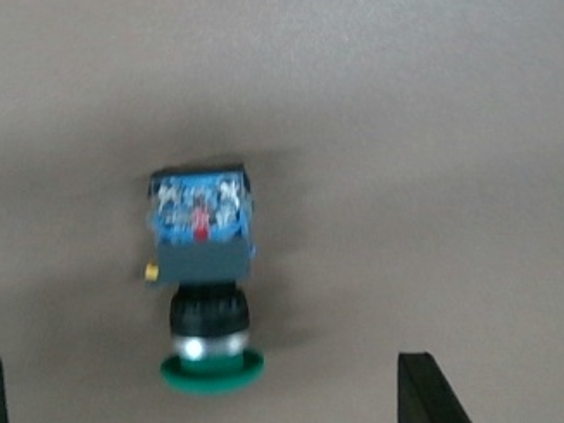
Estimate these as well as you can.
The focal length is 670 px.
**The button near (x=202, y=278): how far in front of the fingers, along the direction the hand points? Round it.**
0.07 m

